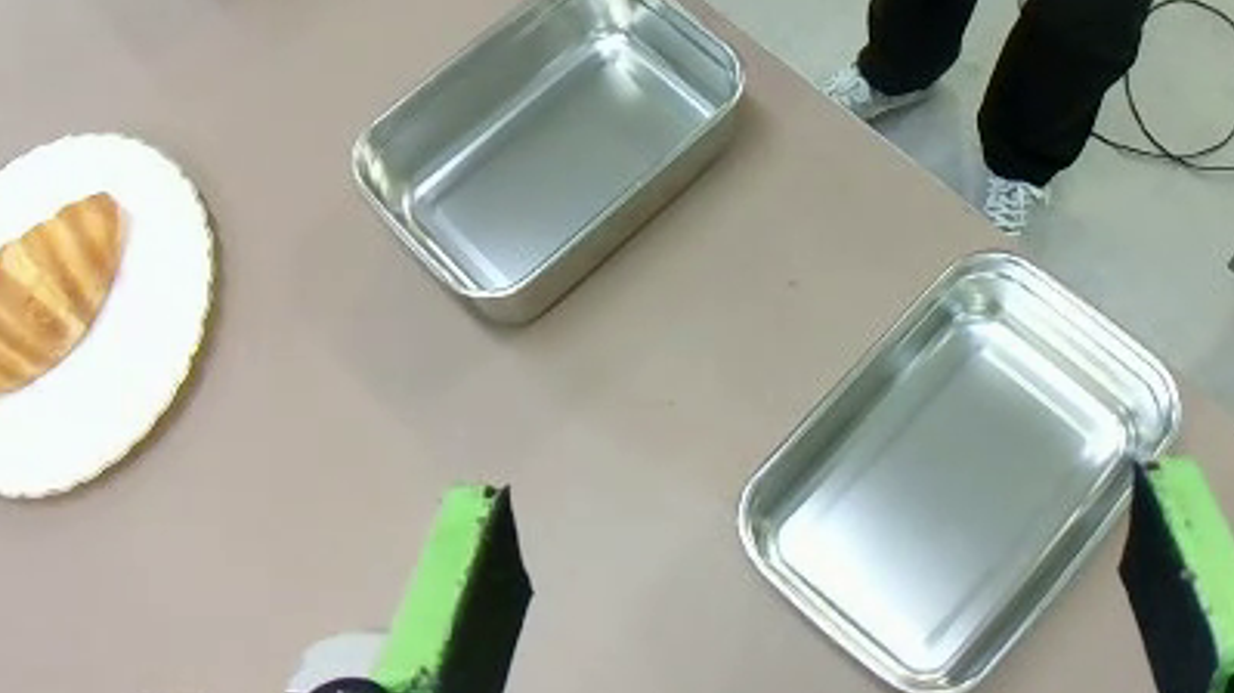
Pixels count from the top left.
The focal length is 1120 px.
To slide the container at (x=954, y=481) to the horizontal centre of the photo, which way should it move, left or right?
left
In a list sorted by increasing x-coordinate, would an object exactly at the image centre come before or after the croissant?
after
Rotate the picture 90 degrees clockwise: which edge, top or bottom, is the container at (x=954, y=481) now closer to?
bottom
